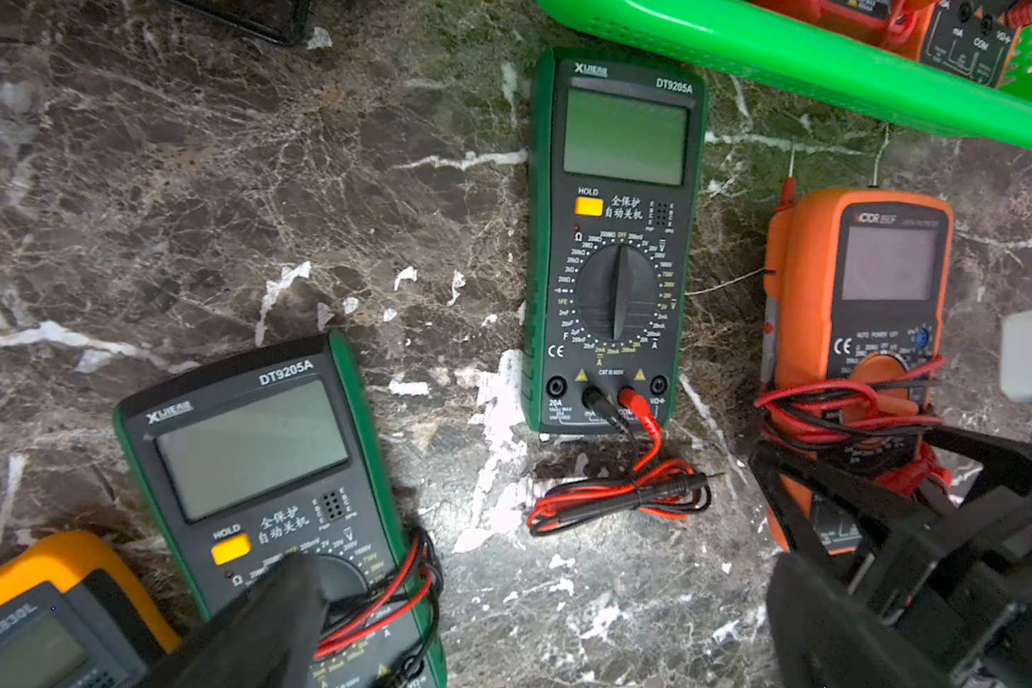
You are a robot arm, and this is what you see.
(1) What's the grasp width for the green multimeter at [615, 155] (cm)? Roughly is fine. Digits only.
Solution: 8
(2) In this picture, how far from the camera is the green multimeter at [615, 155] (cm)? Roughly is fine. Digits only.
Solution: 22
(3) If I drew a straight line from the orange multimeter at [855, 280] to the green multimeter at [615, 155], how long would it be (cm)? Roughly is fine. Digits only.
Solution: 13
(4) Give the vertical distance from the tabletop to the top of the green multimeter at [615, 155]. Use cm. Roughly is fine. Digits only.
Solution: 3
